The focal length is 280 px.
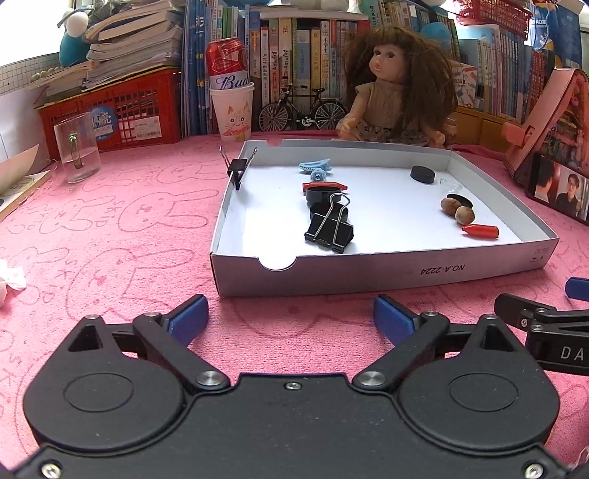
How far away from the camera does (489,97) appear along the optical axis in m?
0.438

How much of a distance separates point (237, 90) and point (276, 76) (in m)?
0.123

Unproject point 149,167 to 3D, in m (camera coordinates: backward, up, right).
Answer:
(-0.362, 0.096, -0.214)

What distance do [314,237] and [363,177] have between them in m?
0.151

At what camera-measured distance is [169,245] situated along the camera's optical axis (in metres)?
0.209

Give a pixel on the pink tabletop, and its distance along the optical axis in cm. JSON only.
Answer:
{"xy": [110, 228], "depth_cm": 22.8}

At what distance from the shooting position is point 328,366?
130 mm

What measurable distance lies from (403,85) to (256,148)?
258 mm

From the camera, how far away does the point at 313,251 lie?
0.661ft

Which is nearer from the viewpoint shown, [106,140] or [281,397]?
[281,397]

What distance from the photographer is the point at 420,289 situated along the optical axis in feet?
0.559

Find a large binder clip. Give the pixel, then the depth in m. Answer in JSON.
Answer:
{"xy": [328, 228], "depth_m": 0.204}

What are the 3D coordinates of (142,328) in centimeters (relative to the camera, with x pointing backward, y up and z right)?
(-8.0, -3.3, -5.2)

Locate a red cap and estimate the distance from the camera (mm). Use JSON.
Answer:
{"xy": [324, 184], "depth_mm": 268}

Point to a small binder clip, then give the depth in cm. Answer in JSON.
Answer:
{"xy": [238, 168], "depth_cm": 24.7}

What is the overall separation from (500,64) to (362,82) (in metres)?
0.370

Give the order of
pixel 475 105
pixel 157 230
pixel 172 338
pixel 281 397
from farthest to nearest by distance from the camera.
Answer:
pixel 475 105, pixel 157 230, pixel 172 338, pixel 281 397

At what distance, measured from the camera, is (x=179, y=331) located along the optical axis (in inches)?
4.27

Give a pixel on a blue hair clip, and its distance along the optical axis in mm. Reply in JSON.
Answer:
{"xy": [316, 166], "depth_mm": 314}

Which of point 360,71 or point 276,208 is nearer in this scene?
point 276,208

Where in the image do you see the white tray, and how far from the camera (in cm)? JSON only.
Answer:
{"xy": [405, 271], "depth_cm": 15.7}

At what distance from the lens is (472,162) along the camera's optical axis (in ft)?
1.394

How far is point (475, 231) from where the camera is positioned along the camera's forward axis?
0.219m
